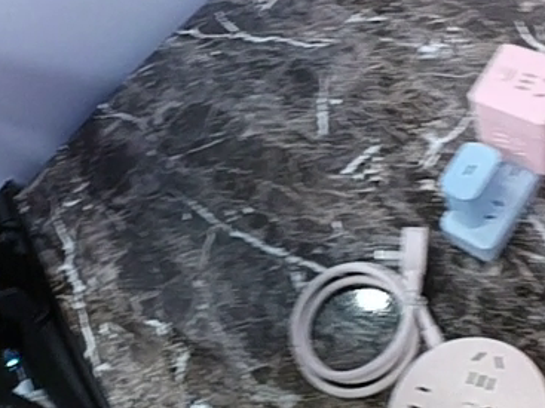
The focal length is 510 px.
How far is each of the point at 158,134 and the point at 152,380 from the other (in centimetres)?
30.7

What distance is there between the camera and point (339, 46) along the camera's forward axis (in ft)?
1.781

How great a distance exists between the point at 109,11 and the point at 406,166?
0.521 meters

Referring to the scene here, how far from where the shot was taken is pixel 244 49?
0.619 m

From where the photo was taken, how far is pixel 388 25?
20.62 inches

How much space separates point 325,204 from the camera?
1.450 ft

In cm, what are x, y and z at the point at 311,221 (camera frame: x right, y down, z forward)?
(3.3, 1.5, 43.8)

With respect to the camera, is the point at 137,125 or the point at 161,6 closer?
the point at 137,125

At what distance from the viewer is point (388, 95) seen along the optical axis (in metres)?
0.472

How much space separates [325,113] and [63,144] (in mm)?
460

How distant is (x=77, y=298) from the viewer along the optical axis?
1.705 ft

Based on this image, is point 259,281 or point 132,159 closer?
point 259,281

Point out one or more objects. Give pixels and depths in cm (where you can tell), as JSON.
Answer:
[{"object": "coiled white cord", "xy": [355, 327]}, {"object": "round pale socket disc", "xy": [468, 398], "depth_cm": 28.0}]

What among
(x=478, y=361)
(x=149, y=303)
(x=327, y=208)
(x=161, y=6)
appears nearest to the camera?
(x=478, y=361)

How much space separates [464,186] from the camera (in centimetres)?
31.1

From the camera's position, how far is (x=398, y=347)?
0.329 meters

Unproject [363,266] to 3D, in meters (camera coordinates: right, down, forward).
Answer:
(0.068, 0.047, 0.376)

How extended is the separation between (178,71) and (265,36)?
0.130 meters
